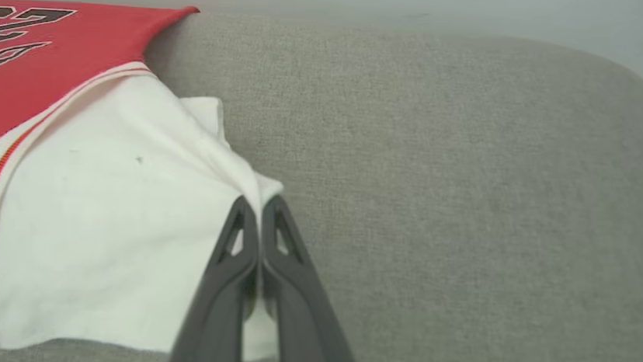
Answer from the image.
Q1. Let me know the depth of the spot at (300, 71). Use centimeters.
A1. 26.2cm

Q2. hey which is further back, the spot at (630, 127) or the spot at (374, 339)
A2. The spot at (630, 127)

Q3. Measure the straight-line distance from the spot at (389, 339) to the spot at (596, 259). Use centimeters.
A3. 13.0cm

Q4. Estimate the real-world distance between the spot at (300, 71) and the spot at (374, 339). Use centimeters.
A4. 17.4cm

